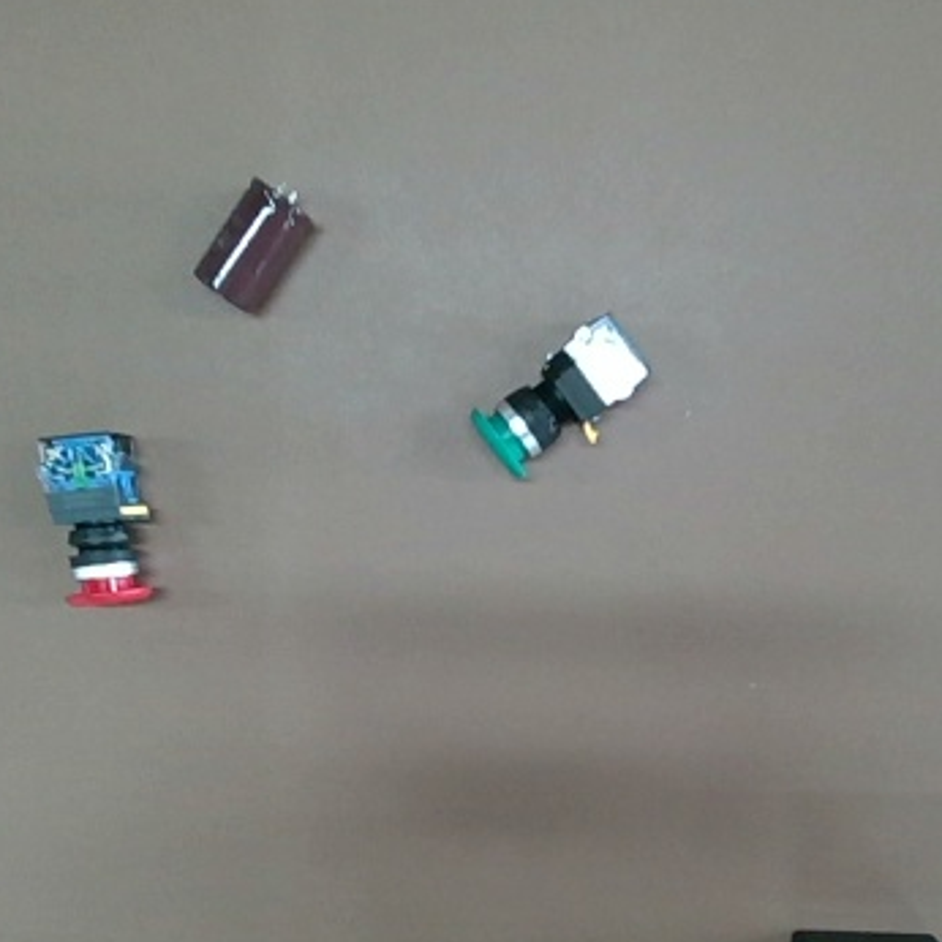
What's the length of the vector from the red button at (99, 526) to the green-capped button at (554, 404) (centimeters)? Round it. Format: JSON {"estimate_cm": 22}
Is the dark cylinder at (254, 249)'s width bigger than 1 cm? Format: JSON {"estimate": true}
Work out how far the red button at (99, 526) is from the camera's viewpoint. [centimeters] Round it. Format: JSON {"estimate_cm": 49}
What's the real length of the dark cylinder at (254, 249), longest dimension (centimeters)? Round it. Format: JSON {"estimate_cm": 5}
